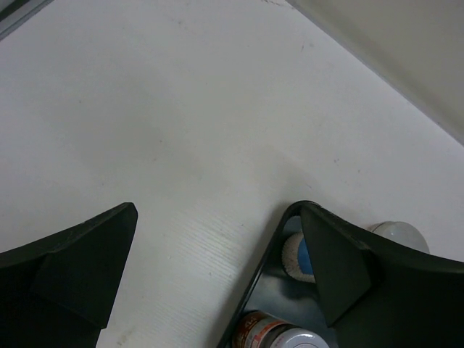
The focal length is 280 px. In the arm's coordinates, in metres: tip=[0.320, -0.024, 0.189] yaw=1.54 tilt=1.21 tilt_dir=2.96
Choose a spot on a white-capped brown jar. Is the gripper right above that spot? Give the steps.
White-capped brown jar: pixel (259, 330)
Going straight down, the gripper lands at: (162, 239)
Error right in the image ≈ 0.088 m
Error up in the image ≈ -0.087 m
Image right, in the arm's axes = (cos(yaw), sin(yaw)) = (cos(1.54), sin(1.54)) = (0.031, 1.000)
Image up, in the arm's axes = (-sin(yaw), cos(yaw)) = (-1.000, 0.031)
Move = error right × image right + error up × image up = 0.088 × (0.031, 1.000) + (-0.087) × (-1.000, 0.031) = (0.090, 0.085) m
Goal = tip + move = (0.320, -0.024) + (0.090, 0.085) = (0.410, 0.061) m
Length of the move = √(0.090² + 0.085²) = 0.124 m
Lined up (within 0.02 m)? 0.124 ≥ 0.02, so no
